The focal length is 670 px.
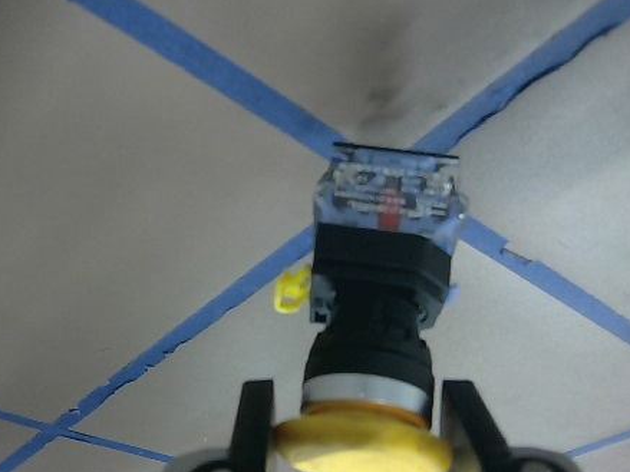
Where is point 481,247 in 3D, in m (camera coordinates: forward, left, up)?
(0.234, -0.058, -0.004)

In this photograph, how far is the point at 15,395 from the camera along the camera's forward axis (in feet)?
1.033

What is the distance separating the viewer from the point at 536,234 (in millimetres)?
228

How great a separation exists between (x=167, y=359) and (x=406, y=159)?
0.170 metres

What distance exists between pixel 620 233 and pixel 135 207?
0.162 metres

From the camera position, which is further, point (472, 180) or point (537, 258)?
point (537, 258)

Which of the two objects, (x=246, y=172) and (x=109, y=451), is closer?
(x=246, y=172)

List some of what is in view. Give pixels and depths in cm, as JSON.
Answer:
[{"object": "cap", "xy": [359, 449], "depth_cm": 13.3}]

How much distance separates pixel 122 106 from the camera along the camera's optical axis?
0.183 meters

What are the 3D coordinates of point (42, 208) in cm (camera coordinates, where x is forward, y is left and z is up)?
(21.4, 8.7, 0.9)

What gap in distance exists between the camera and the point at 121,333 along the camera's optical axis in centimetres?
27.3

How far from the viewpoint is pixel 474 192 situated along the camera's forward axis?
0.696 feet

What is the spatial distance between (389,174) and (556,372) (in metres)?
0.190

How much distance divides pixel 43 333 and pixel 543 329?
0.205m

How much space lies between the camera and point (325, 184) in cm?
15.7

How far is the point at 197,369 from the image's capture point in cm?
29.7

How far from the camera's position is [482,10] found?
0.162 meters

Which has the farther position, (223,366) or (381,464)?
(223,366)
